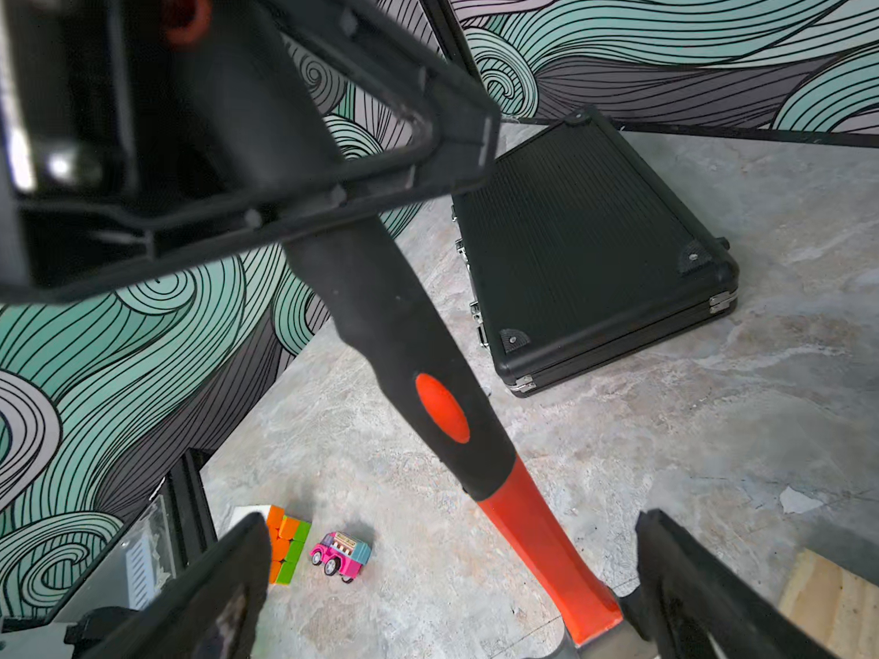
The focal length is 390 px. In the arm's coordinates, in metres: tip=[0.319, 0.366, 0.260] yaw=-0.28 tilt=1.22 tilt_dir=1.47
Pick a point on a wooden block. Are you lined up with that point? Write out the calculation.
Wooden block: pixel (861, 623)
Spot straight below the gripper: (551, 593)
Offset right in the image ≈ 0.124 m
Offset up in the image ≈ -0.006 m
Image right, in the arm's axes = (cos(yaw), sin(yaw)) = (cos(-0.28), sin(-0.28)) = (0.961, -0.276)
Image up, in the arm's axes = (-sin(yaw), cos(yaw)) = (0.276, 0.961)
Move = offset right * image right + offset up * image up = 0.124 * (0.961, -0.276) + (-0.006) * (0.276, 0.961) = (0.118, -0.040) m
Target = tip + move = (0.319, 0.366) + (0.118, -0.040) = (0.437, 0.326) m
Distance to move = sqrt(0.118^2 + (-0.040)^2) = 0.125 m
Lined up (within 0.02 m)? 0.125 >= 0.02, so no
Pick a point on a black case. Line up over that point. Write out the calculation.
Black case: pixel (599, 269)
Spot straight below the gripper: (551, 593)
Offset right in the image ≈ 0.063 m
Offset up in the image ≈ 0.241 m
Image right, in the arm's axes = (cos(yaw), sin(yaw)) = (cos(-0.28), sin(-0.28)) = (0.961, -0.276)
Image up, in the arm's axes = (-sin(yaw), cos(yaw)) = (0.276, 0.961)
Move = offset right * image right + offset up * image up = 0.063 * (0.961, -0.276) + 0.241 * (0.276, 0.961) = (0.127, 0.214) m
Target = tip + move = (0.319, 0.366) + (0.127, 0.214) = (0.446, 0.580) m
Distance to move = sqrt(0.127^2 + 0.214^2) = 0.249 m
Lined up before moving (within 0.02 m)? 0.249 >= 0.02, so no
